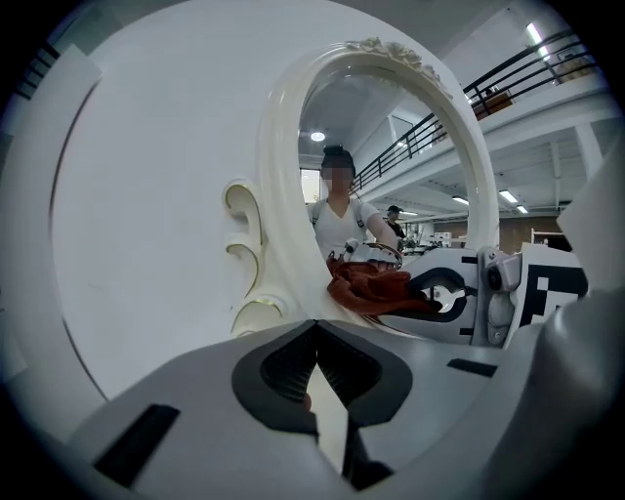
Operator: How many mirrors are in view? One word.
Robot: One
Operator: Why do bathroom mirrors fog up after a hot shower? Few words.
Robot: Steam condenses on the cooler glass
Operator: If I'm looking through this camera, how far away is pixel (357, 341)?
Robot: 0.073 meters
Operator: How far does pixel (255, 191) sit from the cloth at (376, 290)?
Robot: 0.158 meters
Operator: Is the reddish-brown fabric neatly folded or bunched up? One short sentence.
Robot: It's bunched up.
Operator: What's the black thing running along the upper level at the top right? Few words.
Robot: A metal railing
